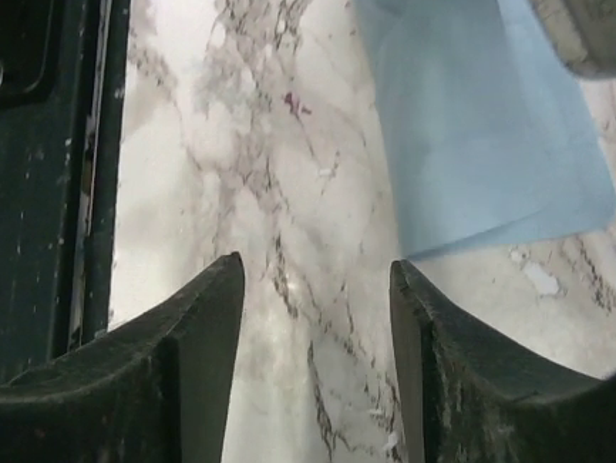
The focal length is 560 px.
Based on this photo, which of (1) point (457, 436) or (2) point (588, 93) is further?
(2) point (588, 93)

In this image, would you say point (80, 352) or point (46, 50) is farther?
point (46, 50)

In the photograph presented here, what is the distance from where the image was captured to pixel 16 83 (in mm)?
252

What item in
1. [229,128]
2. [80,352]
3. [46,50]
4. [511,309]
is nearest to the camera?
[80,352]

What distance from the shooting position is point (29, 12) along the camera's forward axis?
0.265 m

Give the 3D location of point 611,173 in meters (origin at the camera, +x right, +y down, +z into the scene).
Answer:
(0.102, -0.020, 0.181)

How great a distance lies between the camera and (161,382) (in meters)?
0.088

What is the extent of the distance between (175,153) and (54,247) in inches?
2.41

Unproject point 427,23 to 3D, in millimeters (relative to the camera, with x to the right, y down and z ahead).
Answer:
(44, -77, 200)

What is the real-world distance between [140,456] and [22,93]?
22.0 cm

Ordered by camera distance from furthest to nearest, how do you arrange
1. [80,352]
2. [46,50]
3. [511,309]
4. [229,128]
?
[46,50] > [229,128] > [511,309] > [80,352]

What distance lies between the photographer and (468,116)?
0.646 feet

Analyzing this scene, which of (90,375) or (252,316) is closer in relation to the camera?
(90,375)

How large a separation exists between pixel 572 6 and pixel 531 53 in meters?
0.145

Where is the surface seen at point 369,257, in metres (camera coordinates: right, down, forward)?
(0.021, 0.009, 0.194)

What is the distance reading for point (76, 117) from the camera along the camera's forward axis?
0.248 meters

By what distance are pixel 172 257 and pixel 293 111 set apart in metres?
0.073

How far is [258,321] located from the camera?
19.6 cm

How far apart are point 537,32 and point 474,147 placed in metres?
0.055

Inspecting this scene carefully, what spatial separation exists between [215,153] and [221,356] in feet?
0.371

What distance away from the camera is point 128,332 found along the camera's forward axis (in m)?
0.099

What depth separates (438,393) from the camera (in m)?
0.079

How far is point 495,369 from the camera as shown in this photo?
0.077m
